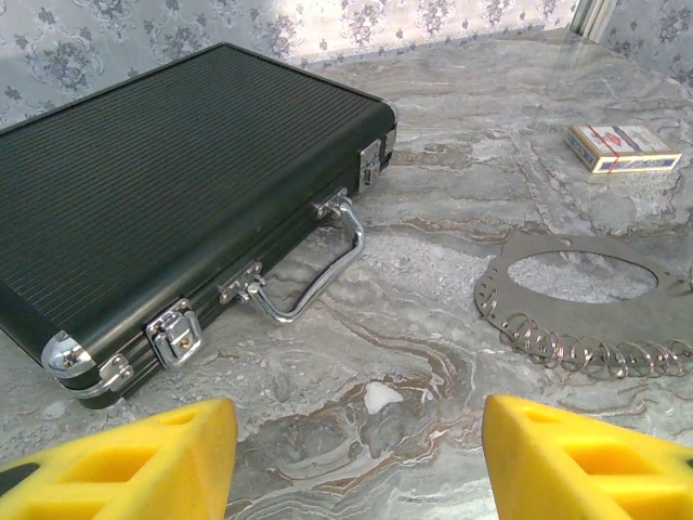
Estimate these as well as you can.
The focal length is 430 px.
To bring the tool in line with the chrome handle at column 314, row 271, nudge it left.
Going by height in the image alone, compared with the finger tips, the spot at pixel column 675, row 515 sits lower.
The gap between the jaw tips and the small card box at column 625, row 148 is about 431 millimeters.
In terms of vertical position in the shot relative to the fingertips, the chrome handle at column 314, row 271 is further up.
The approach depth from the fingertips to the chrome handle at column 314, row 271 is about 204 millimeters.
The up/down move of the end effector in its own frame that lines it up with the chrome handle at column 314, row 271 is 67 millimeters down.
